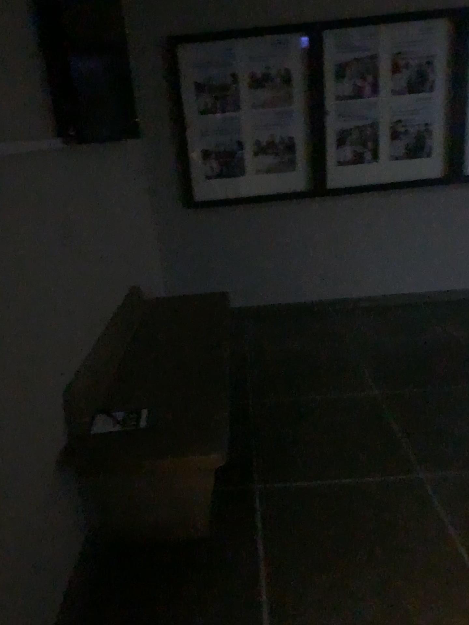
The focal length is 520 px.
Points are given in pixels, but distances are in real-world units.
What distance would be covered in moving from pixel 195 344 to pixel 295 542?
98 cm

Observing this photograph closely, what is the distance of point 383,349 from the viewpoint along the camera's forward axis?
10.7ft

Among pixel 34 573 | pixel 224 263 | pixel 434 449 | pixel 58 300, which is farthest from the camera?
pixel 224 263

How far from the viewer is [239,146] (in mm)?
3686

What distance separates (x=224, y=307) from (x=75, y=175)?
1.12 metres

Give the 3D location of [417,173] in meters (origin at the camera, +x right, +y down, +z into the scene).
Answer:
(1.34, -0.96, 3.76)

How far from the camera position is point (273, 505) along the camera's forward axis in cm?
203

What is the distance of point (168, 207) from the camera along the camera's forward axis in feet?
12.6

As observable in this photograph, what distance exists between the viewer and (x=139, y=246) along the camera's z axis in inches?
133

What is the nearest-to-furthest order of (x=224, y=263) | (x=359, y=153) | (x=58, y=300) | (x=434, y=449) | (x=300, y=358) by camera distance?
1. (x=58, y=300)
2. (x=434, y=449)
3. (x=300, y=358)
4. (x=359, y=153)
5. (x=224, y=263)

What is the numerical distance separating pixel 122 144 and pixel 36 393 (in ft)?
6.65

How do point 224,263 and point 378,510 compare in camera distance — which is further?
point 224,263

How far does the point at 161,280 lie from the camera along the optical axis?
3980 mm

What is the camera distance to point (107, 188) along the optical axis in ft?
9.00

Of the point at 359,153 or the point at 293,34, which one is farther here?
the point at 359,153

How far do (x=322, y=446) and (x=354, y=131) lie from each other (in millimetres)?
2334

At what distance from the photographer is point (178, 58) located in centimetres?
349

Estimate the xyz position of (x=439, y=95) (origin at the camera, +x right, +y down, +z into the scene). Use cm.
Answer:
(142, -145, 358)

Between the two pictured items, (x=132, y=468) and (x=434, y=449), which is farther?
(x=434, y=449)

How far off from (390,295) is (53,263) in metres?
2.90

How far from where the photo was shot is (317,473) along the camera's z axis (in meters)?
2.18

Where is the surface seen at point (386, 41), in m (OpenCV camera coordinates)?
(1.02, -1.77, 3.48)

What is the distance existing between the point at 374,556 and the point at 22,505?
3.74ft
